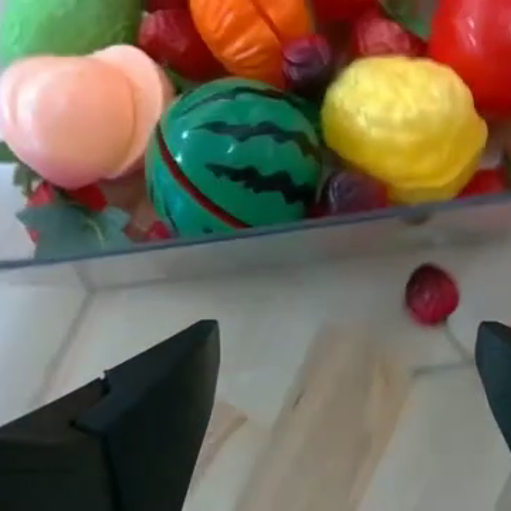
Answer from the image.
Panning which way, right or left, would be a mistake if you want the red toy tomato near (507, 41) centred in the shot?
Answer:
Left
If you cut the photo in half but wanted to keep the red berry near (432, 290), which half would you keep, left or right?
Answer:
Right
